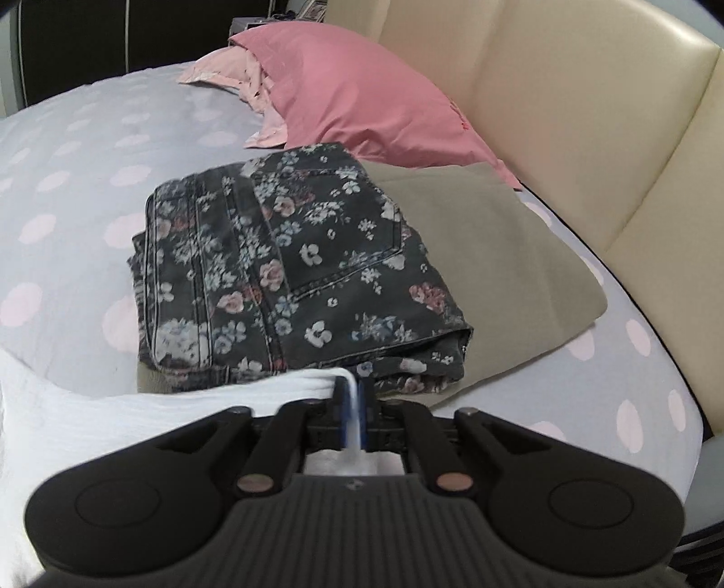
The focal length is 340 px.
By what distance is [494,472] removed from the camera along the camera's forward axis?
0.203ft

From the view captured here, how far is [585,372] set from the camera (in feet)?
1.153

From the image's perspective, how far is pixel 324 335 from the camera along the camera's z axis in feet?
0.713

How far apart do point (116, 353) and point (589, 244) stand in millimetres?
756

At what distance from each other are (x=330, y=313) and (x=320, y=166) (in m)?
0.158

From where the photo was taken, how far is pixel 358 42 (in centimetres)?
56.2

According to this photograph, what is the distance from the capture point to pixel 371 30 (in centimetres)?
85.3

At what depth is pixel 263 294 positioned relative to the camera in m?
0.227

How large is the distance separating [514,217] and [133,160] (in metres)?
0.593

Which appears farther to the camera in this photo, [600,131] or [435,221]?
[600,131]

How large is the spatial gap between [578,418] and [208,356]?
369 mm

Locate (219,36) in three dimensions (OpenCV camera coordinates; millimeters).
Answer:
(-841, -1631, 1430)

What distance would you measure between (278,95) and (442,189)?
0.365 meters

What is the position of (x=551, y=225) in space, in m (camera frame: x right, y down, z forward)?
(0.371, -0.154, 0.561)

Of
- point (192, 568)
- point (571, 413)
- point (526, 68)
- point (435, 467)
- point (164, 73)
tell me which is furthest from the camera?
point (164, 73)

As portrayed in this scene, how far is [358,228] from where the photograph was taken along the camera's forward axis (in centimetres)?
27.5

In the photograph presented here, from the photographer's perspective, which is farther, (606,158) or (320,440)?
(606,158)

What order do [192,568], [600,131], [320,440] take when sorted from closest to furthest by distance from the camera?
1. [192,568]
2. [320,440]
3. [600,131]

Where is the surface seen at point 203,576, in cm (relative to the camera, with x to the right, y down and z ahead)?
(-2.1, 3.7, 3.2)

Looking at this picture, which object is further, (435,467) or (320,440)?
(320,440)

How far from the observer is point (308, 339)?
0.699ft

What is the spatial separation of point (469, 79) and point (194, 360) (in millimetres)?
827

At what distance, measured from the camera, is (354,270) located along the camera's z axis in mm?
253
